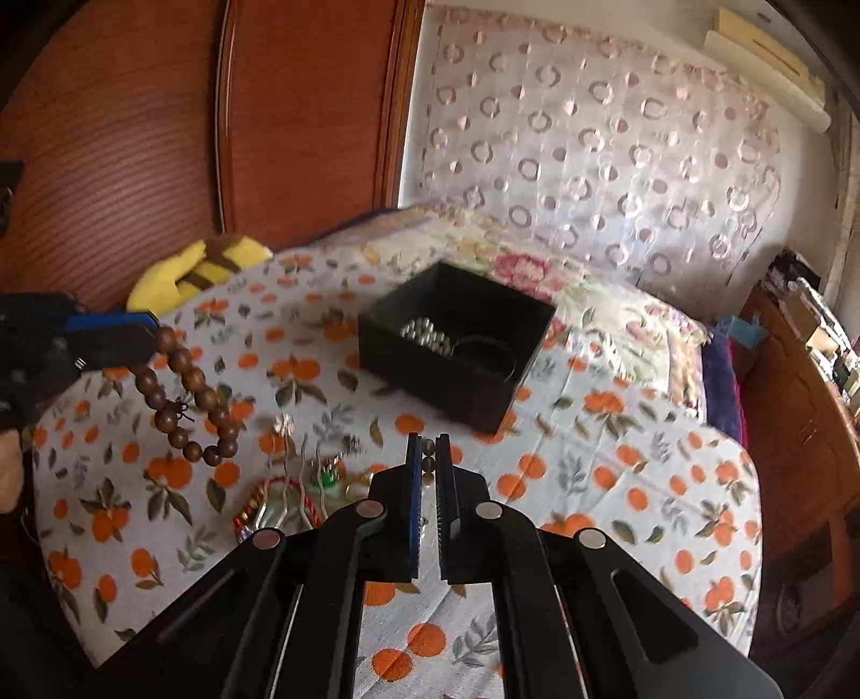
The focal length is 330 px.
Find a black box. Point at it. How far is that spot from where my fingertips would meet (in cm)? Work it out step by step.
Where the fingertips would meet: pixel (431, 454), depth ~ 12.9 cm
Black box: pixel (464, 304), depth ~ 33.3 cm
Ahead = object depth - fingertip depth = 33.3 - 12.9 = 20.4 cm
Right of the fingertips ~ 3.5 cm
Down from the fingertips ~ -9.6 cm
Total distance = sqrt(ahead**2 + right**2 + down**2) = sqrt(20.4**2 + 3.5**2 + (-9.6)**2) = 22.8 cm
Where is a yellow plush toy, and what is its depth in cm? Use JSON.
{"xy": [207, 263], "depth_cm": 51.0}
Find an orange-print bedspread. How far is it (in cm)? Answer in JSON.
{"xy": [589, 447], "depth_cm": 24.1}
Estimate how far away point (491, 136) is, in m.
1.696
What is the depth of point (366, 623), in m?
0.137
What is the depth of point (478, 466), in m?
0.222
